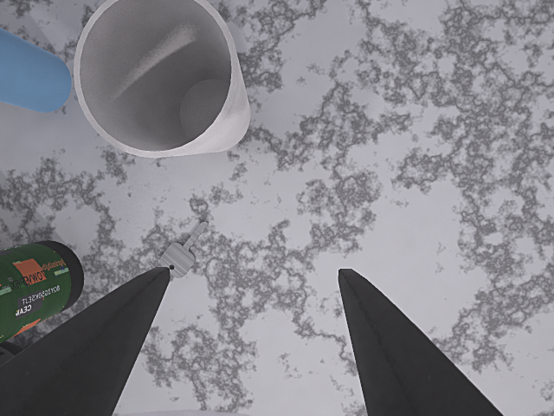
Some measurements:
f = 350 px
Check whether the distance from the camera to the key at (182, 254) is below 500 mm.
Answer:
yep
Check whether the distance from the camera to the cylinder at (31, 75) is below 300 mm.
Answer:
yep
Check whether the distance from the camera to the surface at (222, 82) is below 560 mm.
Answer:
yep
Check whether the distance from the camera to the cup at (161, 78) is below 500 mm.
Answer:
yep
Check whether the distance from the camera to the surface at (538, 233) is below 200 mm.
Answer:
nope
